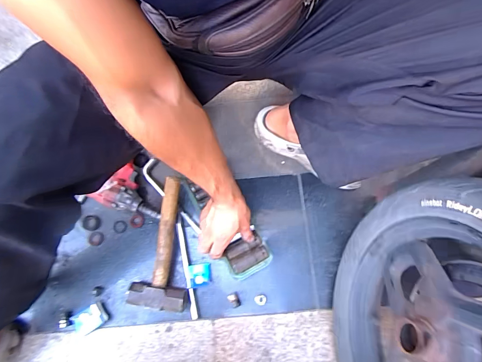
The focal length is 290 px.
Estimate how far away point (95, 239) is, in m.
0.656
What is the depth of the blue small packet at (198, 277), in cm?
61.3
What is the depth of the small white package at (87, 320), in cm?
59.7
